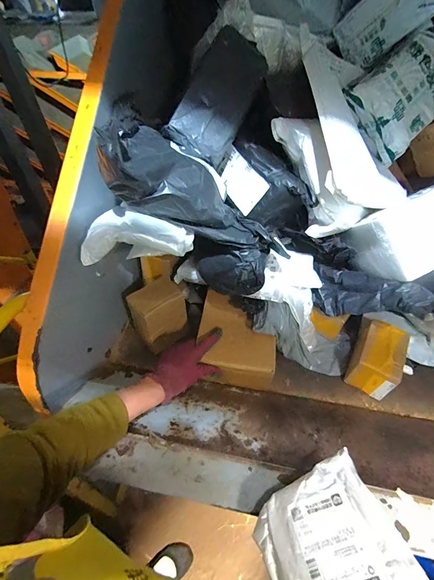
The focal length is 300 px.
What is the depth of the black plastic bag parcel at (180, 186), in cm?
52.3
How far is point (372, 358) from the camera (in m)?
0.604
